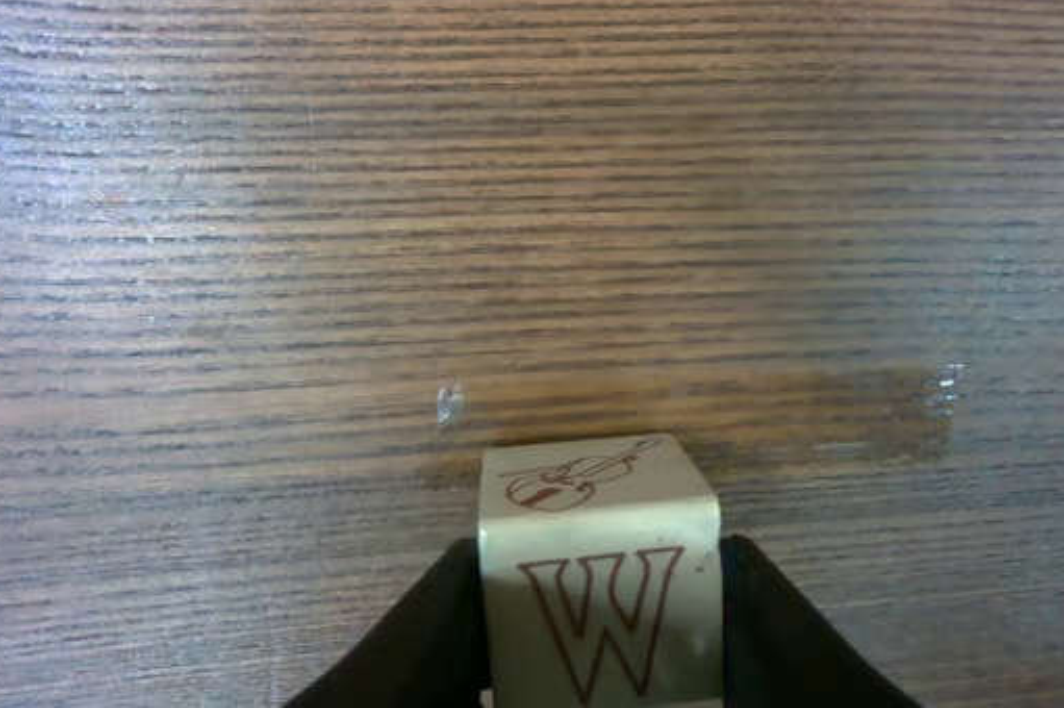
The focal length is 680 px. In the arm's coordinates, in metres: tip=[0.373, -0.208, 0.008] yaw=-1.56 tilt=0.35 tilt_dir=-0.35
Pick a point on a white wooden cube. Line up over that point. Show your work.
White wooden cube: pixel (596, 507)
Spot straight below the gripper: (599, 573)
Offset right in the image ≈ -0.002 m
Offset up in the image ≈ 0.014 m
Image right, in the arm's axes = (cos(yaw), sin(yaw)) = (cos(-1.56), sin(-1.56)) = (0.011, -1.000)
Image up, in the arm's axes = (-sin(yaw), cos(yaw)) = (1.000, 0.011)
Move = offset right · image right + offset up · image up = -0.002 · (0.011, -1.000) + 0.014 · (1.000, 0.011) = (0.014, 0.002) m
Goal = tip + move = (0.373, -0.208) + (0.014, 0.002) = (0.387, -0.206) m
Distance to move = √(0.014² + 0.002²) = 0.014 m
Lined up already (within 0.02 m)? 0.014 < 0.02, so yes
